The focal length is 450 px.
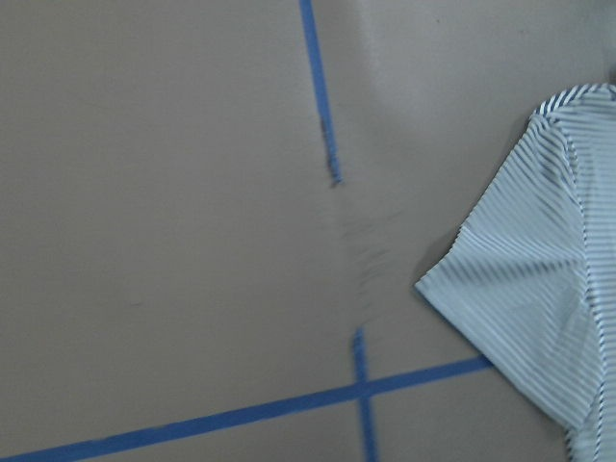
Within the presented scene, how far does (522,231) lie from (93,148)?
0.333m

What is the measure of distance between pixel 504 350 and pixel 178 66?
0.324 meters

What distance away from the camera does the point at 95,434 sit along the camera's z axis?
265mm

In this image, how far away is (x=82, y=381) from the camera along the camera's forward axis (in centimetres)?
26.8

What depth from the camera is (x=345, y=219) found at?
33.4 centimetres

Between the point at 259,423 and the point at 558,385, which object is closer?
the point at 259,423

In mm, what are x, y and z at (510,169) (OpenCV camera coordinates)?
(172, -54, 382)

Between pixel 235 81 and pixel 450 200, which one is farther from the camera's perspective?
pixel 450 200

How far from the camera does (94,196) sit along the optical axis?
0.949 feet

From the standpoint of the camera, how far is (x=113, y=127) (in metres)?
0.301

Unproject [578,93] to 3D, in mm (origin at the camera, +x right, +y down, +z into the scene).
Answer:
(253, -131, 418)

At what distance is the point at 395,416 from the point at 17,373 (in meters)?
0.242

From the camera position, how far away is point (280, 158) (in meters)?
0.329

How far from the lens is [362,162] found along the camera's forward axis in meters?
0.347

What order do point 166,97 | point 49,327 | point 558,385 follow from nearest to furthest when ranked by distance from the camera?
1. point 49,327
2. point 166,97
3. point 558,385

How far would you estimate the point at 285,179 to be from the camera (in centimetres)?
32.7

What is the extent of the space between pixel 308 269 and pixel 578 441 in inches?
9.95

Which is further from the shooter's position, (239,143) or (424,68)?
(424,68)

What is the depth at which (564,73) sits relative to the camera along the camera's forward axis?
0.422 metres

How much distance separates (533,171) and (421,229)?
0.408 ft

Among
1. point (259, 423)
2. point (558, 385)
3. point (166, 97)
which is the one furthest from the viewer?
point (558, 385)

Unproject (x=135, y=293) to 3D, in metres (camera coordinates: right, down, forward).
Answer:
(-0.110, 0.038, 0.285)
